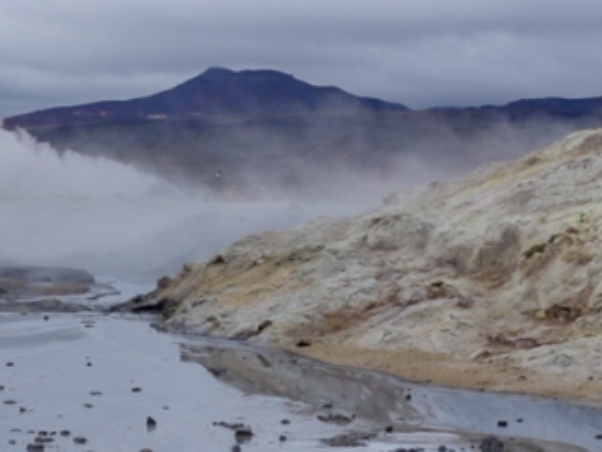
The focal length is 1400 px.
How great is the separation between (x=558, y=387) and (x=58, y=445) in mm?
8358

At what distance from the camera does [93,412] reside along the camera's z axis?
19.6 metres

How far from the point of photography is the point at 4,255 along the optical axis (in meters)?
62.2

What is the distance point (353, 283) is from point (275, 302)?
6.76 feet

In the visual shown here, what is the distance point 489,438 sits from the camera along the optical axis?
17.0m

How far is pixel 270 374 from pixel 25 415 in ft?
19.6

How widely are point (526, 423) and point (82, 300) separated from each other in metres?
24.7

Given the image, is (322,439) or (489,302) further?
(489,302)

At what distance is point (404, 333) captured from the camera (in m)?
26.3

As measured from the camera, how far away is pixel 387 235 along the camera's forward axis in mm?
31254

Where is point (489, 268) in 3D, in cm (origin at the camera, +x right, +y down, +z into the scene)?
(367, 83, 2786)

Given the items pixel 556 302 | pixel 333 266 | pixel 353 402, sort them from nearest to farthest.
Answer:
1. pixel 353 402
2. pixel 556 302
3. pixel 333 266

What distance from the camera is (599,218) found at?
26.7m

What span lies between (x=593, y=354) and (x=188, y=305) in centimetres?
1372

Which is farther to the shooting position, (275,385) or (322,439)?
(275,385)

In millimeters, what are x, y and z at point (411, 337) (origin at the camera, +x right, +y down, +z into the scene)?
(2012, 2042, 26013)

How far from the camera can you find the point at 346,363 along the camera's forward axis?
2536 centimetres

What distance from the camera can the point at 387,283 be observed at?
29.2m

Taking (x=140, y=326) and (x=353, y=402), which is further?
(x=140, y=326)

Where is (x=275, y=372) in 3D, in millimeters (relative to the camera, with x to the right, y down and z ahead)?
(-441, 2543, 24376)

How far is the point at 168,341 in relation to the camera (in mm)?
29669

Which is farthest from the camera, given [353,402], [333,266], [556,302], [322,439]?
[333,266]

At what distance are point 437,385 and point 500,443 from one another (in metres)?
5.55
